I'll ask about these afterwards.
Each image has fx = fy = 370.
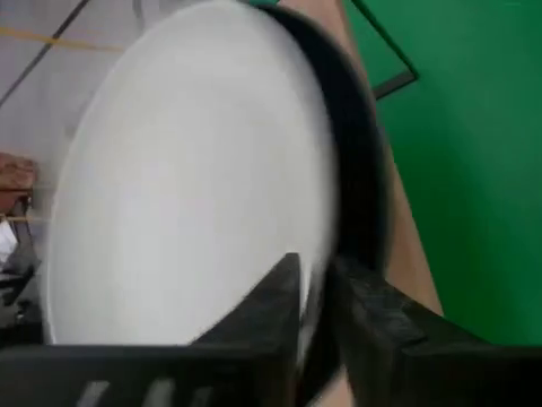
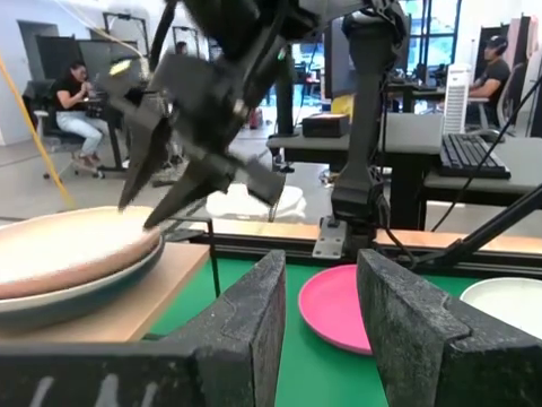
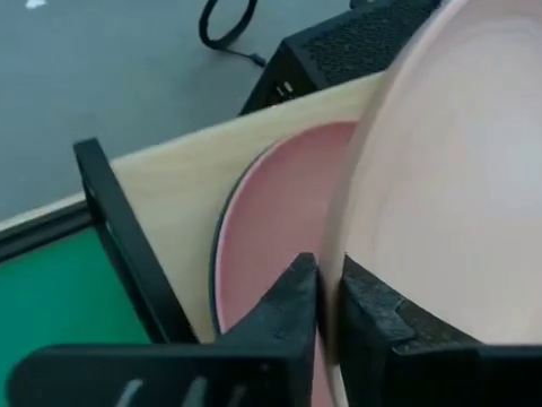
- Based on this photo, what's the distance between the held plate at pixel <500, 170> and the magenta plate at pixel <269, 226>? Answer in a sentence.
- The distance of the held plate at pixel <500, 170> from the magenta plate at pixel <269, 226> is about 131 millimeters.
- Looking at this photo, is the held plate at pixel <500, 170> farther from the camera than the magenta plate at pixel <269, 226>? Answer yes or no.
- no
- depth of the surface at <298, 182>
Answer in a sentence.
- The camera sees the surface at <298, 182> at a depth of 234 millimeters.
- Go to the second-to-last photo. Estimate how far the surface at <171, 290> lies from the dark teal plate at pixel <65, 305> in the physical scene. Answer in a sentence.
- The distance of the dark teal plate at pixel <65, 305> from the surface at <171, 290> is about 92 millimeters.
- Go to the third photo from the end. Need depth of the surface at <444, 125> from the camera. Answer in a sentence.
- The distance from the camera to the surface at <444, 125> is 257 millimeters.
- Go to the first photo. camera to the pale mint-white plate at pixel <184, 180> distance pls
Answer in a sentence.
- Seen from the camera, the pale mint-white plate at pixel <184, 180> lies at a depth of 179 millimeters.
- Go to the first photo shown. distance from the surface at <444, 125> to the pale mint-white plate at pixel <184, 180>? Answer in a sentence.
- The distance separating the surface at <444, 125> and the pale mint-white plate at pixel <184, 180> is roughly 189 millimeters.
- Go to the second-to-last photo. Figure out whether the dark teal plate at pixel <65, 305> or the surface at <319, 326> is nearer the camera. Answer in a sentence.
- Looking at the surface at <319, 326> and the dark teal plate at pixel <65, 305>, what sits nearer the lens is the dark teal plate at pixel <65, 305>.
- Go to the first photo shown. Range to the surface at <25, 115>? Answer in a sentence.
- Looking through the camera, the surface at <25, 115> is about 2717 millimeters away.
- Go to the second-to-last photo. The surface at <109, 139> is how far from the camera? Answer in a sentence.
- As far as I can tell, the surface at <109, 139> is 4084 millimeters from the camera.
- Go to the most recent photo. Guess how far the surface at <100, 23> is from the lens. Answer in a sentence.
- The picture puts the surface at <100, 23> at a depth of 1056 millimeters.
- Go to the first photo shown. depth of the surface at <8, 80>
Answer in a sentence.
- The distance from the camera to the surface at <8, 80> comes out to 2856 millimeters.
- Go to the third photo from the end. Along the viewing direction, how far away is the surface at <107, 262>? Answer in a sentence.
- The surface at <107, 262> sits 205 millimeters from the camera.
